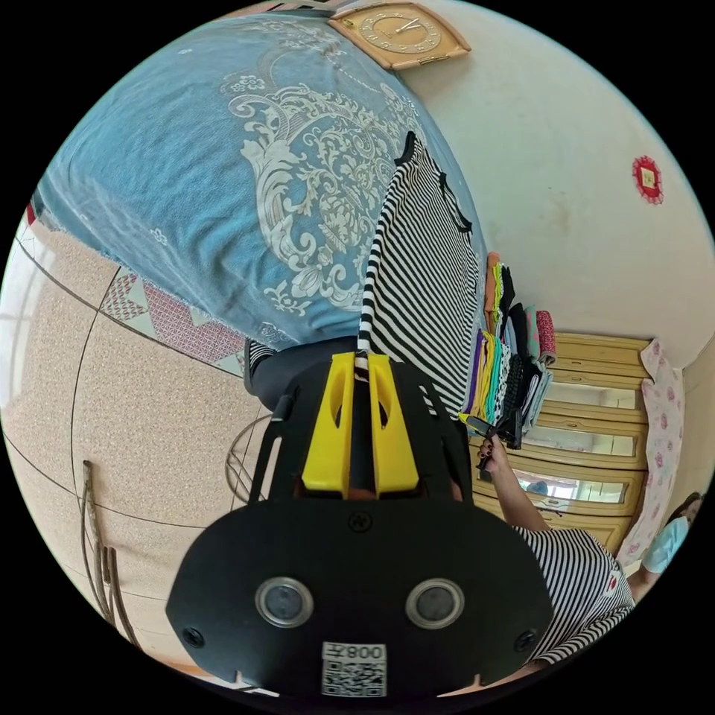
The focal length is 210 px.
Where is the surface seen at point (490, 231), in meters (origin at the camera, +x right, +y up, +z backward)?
(0.744, 0.750, -0.913)

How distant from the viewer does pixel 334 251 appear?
21.2 cm

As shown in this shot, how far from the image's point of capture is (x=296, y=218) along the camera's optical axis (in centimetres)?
17.0

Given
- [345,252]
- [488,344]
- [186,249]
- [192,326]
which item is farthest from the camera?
[488,344]

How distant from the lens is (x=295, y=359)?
12.13 inches

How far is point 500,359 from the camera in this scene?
785 millimetres

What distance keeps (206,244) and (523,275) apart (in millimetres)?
1622

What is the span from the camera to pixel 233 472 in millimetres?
632

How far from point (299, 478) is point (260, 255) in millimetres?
187

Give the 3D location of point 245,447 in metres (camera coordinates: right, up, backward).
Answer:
(-0.427, -0.316, -0.676)

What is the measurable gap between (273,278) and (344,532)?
213 millimetres

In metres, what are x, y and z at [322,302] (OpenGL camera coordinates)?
(-0.042, 0.069, -0.227)

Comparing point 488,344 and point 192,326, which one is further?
point 488,344

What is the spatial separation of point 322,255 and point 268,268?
5.7cm

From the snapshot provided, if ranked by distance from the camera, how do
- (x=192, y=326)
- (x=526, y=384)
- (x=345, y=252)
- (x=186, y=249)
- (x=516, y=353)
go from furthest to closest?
(x=516, y=353) → (x=526, y=384) → (x=192, y=326) → (x=345, y=252) → (x=186, y=249)

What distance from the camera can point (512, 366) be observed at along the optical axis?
105.6cm

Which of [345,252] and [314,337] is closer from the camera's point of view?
[345,252]

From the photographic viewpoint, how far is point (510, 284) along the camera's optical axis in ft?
3.263

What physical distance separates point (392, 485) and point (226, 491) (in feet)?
2.911

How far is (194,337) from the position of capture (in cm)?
52.3

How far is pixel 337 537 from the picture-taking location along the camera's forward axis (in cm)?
4.3

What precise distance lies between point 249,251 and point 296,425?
0.169 meters

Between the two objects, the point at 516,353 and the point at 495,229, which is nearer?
the point at 495,229
